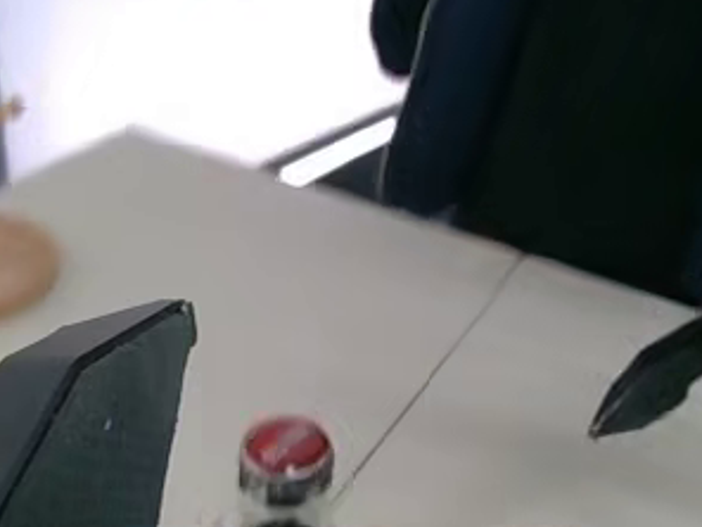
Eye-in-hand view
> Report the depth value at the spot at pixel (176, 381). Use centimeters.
10.1 cm
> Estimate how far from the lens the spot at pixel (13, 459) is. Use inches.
2.7 in
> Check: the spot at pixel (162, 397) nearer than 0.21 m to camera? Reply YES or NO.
YES
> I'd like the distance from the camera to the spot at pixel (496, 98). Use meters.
0.800 m
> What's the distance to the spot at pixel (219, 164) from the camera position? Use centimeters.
86.3 cm
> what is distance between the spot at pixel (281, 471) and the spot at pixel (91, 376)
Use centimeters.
20.2 cm
